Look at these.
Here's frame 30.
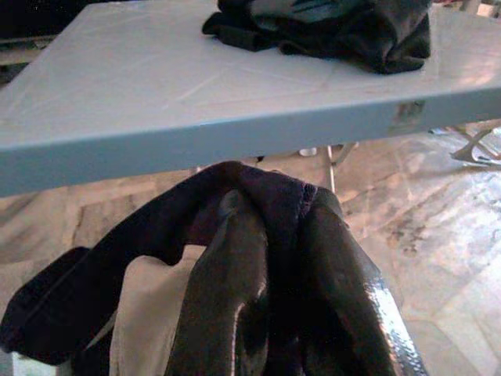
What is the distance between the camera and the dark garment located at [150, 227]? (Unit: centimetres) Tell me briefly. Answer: Its depth is about 13 cm.
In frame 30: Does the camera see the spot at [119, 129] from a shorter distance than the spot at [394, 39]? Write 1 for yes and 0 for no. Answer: 1
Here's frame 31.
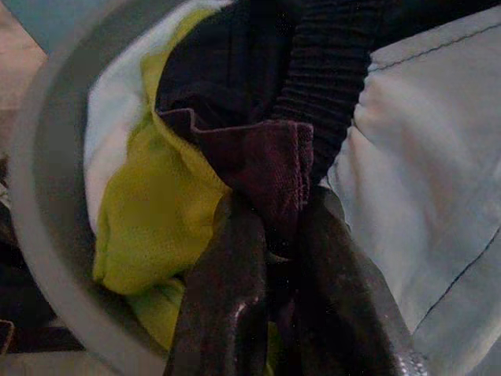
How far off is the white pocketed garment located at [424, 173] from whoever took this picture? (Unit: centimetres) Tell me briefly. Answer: About 9 cm.
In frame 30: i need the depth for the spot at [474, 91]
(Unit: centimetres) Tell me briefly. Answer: That's 31 cm.
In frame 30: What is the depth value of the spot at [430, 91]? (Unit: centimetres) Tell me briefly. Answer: About 30 cm.
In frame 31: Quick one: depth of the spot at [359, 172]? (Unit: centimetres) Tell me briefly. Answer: It's 10 cm away.
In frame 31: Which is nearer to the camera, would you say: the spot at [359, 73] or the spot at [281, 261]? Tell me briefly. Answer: Going with the spot at [281, 261].
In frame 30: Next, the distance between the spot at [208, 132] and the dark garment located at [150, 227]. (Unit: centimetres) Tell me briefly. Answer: 14 cm or so.
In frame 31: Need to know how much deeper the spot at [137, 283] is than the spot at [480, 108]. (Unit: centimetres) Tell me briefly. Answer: Roughly 3 cm.
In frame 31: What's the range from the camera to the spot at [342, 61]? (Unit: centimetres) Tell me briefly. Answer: Looks like 10 cm.
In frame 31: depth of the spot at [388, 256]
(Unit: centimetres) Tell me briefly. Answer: Approximately 9 cm.
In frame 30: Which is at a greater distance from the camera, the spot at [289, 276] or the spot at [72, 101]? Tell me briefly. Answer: The spot at [72, 101] is the farther one.
